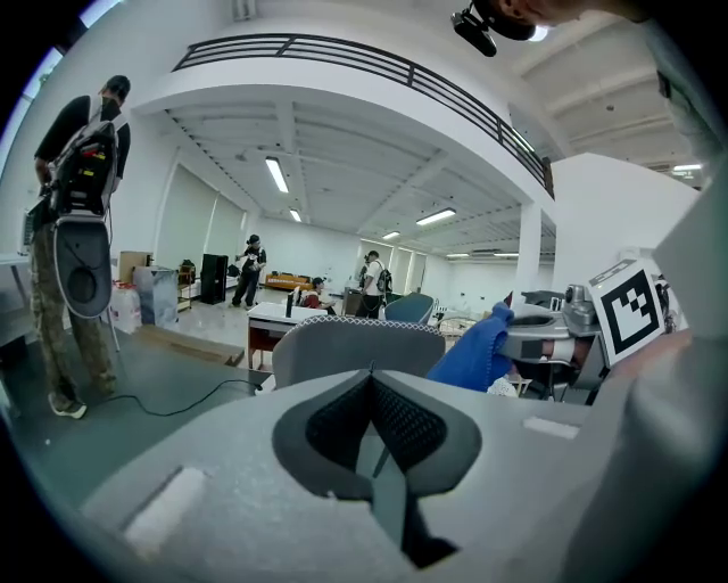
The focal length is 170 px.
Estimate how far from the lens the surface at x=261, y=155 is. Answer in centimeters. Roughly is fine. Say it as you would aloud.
two hundred nineteen centimetres
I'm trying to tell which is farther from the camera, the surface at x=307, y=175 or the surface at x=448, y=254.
the surface at x=448, y=254
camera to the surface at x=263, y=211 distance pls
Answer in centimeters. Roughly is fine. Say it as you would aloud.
four hundred sixty-five centimetres
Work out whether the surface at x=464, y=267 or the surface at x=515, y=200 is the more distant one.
the surface at x=464, y=267
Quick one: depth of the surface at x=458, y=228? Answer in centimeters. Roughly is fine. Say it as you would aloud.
three hundred ninety-one centimetres
